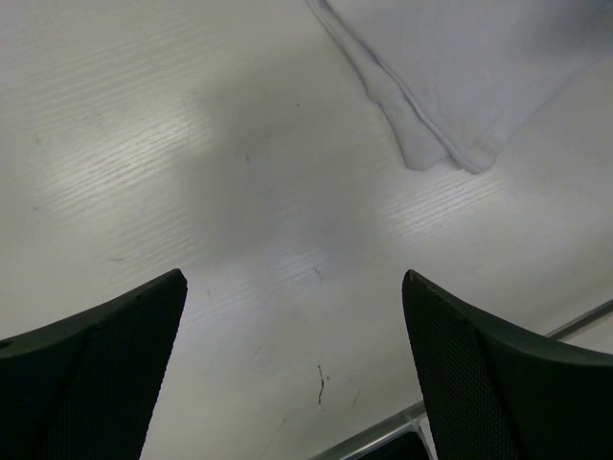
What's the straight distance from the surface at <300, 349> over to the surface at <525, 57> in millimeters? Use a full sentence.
A straight line from the surface at <300, 349> to the surface at <525, 57> would be 282 millimetres long.

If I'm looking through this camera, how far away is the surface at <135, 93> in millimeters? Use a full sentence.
From the viewpoint of this photo, the surface at <135, 93> is 234 millimetres away.

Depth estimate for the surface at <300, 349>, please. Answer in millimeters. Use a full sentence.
Measured from the camera, the surface at <300, 349> is 307 millimetres away.

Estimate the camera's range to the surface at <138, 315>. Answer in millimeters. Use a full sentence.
From the lens, the surface at <138, 315> is about 107 millimetres away.

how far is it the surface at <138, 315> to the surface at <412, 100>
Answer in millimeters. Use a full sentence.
distance from the surface at <138, 315> to the surface at <412, 100> is roughly 235 millimetres

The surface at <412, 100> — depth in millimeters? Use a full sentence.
The distance between the lens and the surface at <412, 100> is 268 millimetres.

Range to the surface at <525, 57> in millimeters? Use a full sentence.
The surface at <525, 57> lies at roughly 276 millimetres from the camera.

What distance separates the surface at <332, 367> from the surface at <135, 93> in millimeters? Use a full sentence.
The direct distance between the surface at <332, 367> and the surface at <135, 93> works out to 254 millimetres.

